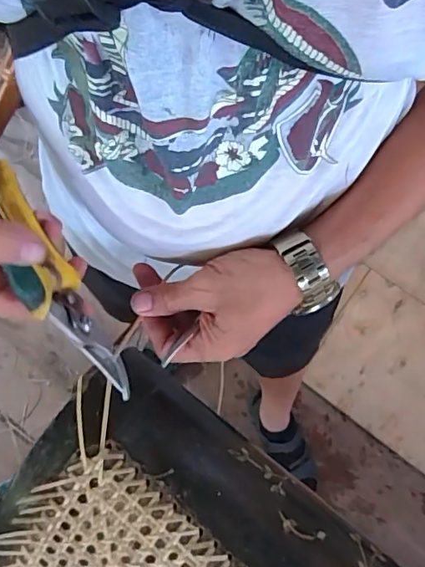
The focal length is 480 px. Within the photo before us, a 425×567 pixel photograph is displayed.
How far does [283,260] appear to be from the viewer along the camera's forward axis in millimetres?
335

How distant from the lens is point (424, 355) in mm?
1288

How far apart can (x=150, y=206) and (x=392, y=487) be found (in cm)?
111.4

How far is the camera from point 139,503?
367mm

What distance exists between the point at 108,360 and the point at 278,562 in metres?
0.183

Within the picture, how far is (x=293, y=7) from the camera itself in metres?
0.181

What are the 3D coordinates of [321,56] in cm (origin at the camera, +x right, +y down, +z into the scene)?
(4.9, -10.1, 20.5)

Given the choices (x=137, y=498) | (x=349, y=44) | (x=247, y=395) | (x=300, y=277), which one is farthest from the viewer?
(x=247, y=395)

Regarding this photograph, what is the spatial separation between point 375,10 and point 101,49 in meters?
0.133

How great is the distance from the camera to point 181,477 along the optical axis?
0.374 meters

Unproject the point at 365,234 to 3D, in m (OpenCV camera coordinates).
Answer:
(0.107, -0.035, 0.333)

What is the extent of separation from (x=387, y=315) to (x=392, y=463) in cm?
36.8

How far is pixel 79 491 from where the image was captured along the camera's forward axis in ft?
1.230

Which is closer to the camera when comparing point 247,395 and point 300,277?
point 300,277

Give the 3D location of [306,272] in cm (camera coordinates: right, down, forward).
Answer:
(6.5, -0.8, 33.0)

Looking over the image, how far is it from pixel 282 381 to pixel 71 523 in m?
0.687

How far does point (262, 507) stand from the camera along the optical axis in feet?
1.218

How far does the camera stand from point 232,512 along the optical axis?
365 mm

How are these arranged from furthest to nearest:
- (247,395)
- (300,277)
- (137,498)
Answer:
(247,395) → (137,498) → (300,277)

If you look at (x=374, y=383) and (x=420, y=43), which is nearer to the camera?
(x=420, y=43)

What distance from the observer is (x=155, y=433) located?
390 millimetres

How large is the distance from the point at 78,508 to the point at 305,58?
342 mm

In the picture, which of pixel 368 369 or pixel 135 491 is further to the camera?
pixel 368 369
